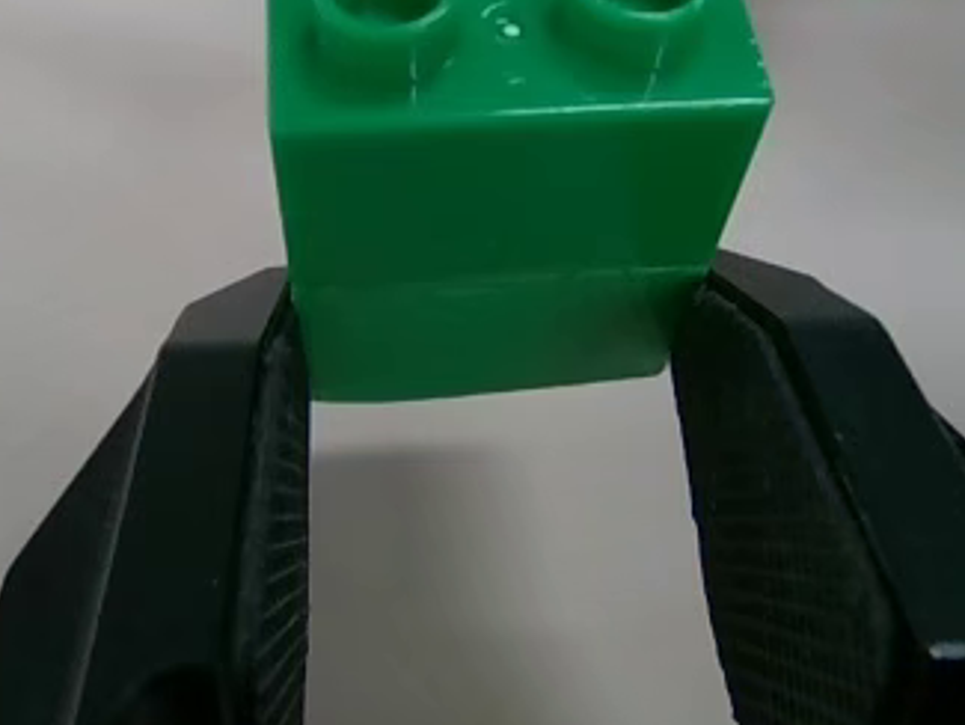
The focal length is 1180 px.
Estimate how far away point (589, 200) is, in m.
0.08
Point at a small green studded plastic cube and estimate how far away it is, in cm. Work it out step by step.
Location: (524, 99)
Endpoints: (271, 96), (760, 65)
Size in pixels = √((760 − 271)² + (96 − 65)²) = 490 px
Real size ≈ 3.3 cm
Depth = focal length × real size / size in pixels = 1180 × 3.3 / 490 = 7.9 cm
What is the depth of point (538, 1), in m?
0.08
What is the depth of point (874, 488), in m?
0.06
